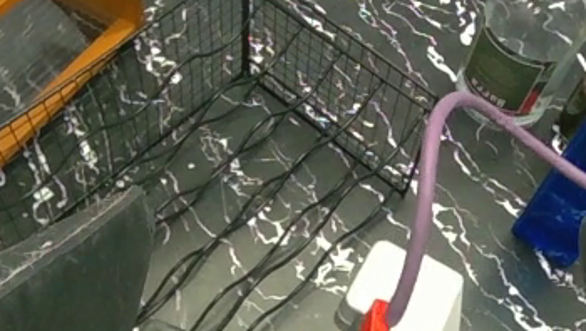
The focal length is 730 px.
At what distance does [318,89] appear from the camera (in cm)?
69.8

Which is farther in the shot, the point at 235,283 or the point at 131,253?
the point at 235,283

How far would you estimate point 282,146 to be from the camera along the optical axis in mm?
662

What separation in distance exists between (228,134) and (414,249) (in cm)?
38.4

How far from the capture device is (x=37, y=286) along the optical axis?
0.11m

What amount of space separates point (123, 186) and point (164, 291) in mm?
103

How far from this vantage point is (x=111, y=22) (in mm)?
712

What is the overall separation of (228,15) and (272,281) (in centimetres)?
28.9

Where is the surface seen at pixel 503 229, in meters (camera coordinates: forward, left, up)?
(0.631, -0.187, -0.057)

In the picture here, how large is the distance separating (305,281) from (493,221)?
0.18 meters

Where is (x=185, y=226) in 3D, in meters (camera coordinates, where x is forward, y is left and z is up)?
(0.615, 0.087, -0.049)

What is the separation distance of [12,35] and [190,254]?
28.7 centimetres

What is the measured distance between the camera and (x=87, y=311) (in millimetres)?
123

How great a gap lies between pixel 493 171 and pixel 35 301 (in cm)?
59.8

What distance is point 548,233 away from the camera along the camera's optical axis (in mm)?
594

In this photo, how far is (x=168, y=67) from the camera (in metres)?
0.70

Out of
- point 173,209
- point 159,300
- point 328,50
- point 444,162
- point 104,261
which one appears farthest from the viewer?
point 328,50

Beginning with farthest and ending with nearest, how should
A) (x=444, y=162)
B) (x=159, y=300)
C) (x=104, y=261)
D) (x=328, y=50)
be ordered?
1. (x=328, y=50)
2. (x=444, y=162)
3. (x=159, y=300)
4. (x=104, y=261)

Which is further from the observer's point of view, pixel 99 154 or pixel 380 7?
pixel 380 7

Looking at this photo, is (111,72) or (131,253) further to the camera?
(111,72)

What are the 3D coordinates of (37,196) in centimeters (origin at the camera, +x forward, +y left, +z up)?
(62.3, 20.7, -2.4)

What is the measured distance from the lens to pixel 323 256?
1.975ft

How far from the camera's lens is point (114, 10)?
698 mm
